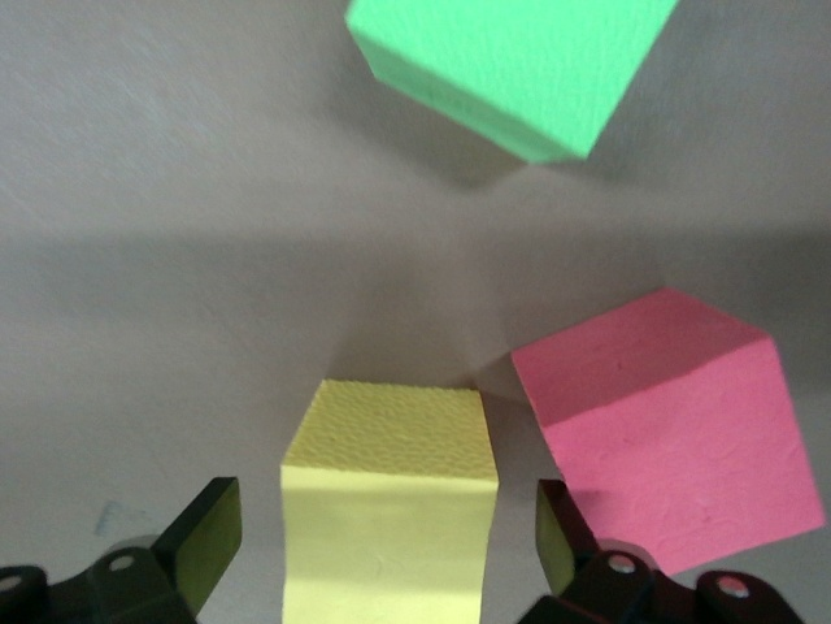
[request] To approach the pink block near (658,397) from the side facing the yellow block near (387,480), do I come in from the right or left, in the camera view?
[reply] Left.
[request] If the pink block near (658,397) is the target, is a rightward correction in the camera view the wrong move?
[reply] No.
